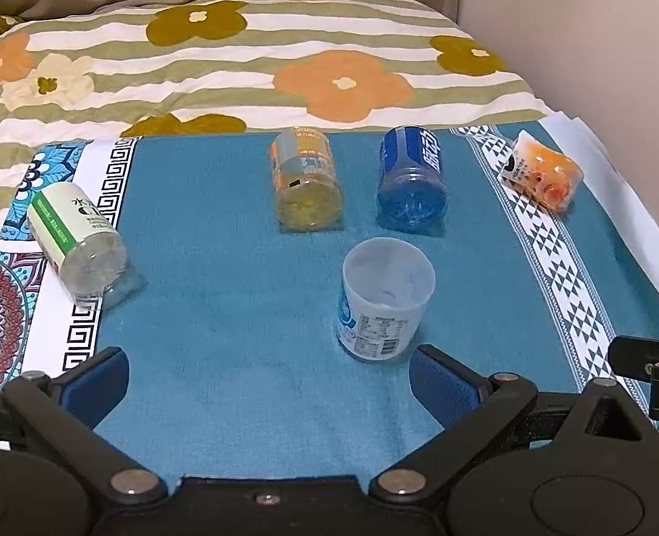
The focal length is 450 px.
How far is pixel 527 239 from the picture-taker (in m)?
0.428

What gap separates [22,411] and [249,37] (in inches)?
42.06

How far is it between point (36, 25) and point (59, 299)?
1.121 meters

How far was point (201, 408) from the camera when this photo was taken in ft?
0.974

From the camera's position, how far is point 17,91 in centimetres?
81.6

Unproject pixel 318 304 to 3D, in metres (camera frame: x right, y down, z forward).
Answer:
(-0.008, 0.029, 0.361)

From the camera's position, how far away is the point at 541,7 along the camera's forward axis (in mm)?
963

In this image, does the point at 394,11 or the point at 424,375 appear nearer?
the point at 424,375

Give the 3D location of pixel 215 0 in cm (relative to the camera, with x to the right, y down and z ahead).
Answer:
(-30.4, -75.9, 109.5)

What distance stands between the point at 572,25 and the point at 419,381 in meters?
1.130

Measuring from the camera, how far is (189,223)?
1.301ft

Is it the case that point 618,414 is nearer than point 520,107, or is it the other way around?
point 618,414

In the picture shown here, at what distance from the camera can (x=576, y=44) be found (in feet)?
2.936

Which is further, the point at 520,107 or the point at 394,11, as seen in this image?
the point at 394,11

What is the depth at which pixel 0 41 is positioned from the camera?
0.935m

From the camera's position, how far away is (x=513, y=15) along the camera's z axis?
3.566 ft

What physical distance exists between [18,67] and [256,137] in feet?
2.915
